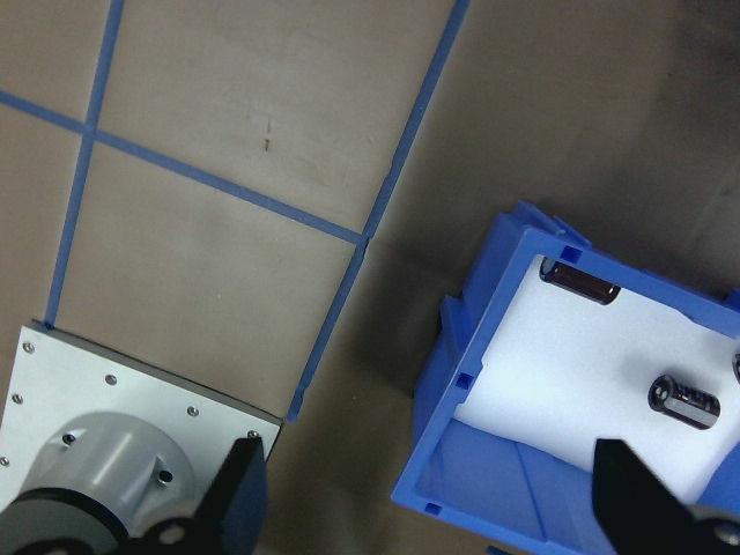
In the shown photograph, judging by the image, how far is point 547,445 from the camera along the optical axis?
1.510 ft

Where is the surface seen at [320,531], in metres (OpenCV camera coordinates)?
(-0.055, 0.257, 0.541)

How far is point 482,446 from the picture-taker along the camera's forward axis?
0.436 metres

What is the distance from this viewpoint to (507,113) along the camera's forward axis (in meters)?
0.403

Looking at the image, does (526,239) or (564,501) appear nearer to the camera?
(526,239)

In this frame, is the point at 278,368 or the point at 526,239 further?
the point at 278,368

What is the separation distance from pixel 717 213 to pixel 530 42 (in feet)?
0.644

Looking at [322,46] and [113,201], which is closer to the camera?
[322,46]

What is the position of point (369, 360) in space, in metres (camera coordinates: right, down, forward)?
(-0.005, 0.073, 0.477)

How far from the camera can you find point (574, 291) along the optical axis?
15.35 inches

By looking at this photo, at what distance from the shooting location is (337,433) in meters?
0.503

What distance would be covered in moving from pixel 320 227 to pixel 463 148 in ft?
0.427

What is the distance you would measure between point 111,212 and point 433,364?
11.79 inches

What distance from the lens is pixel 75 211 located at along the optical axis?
1.492 feet

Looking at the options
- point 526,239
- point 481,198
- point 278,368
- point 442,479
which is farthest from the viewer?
point 278,368

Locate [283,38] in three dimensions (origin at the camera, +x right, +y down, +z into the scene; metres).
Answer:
(-0.068, -0.179, 0.399)

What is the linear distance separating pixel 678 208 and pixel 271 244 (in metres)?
0.326

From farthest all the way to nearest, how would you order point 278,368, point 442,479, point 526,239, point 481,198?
point 278,368 > point 481,198 > point 442,479 > point 526,239

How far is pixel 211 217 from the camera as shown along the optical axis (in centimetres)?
44.7

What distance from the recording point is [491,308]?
307 millimetres

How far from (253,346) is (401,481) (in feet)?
0.643

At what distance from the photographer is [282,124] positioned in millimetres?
419

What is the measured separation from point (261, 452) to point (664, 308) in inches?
14.83
